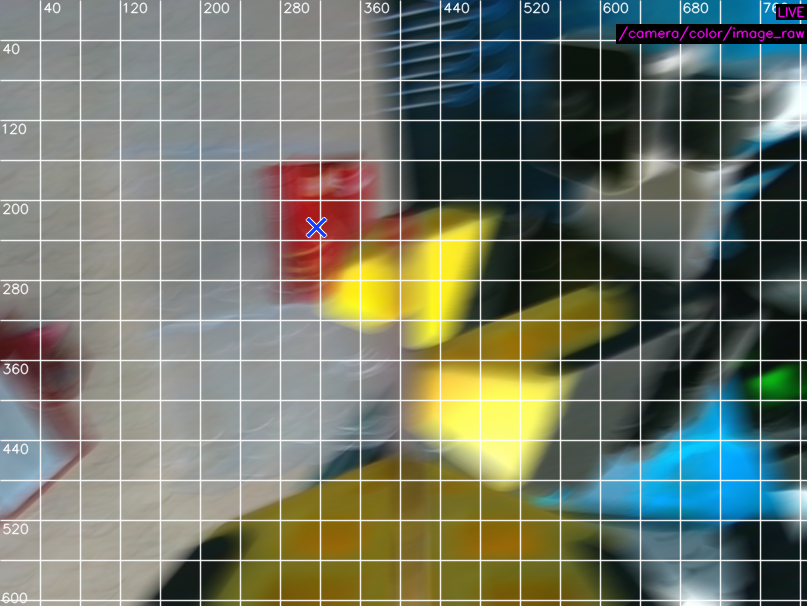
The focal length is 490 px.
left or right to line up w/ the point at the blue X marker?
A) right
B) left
B) left
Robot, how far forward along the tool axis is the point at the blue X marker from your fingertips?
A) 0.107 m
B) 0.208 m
B) 0.208 m
